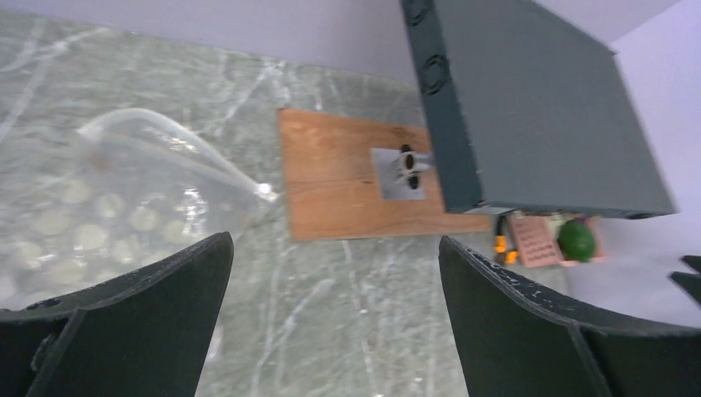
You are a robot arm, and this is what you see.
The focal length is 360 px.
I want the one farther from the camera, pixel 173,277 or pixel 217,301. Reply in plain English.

That's pixel 217,301.

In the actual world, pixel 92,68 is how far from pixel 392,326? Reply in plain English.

Around 56.8 cm.

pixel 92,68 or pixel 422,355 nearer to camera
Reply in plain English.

Pixel 92,68 is nearer.

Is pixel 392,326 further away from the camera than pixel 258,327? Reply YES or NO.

YES

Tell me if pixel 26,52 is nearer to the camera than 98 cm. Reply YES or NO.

YES

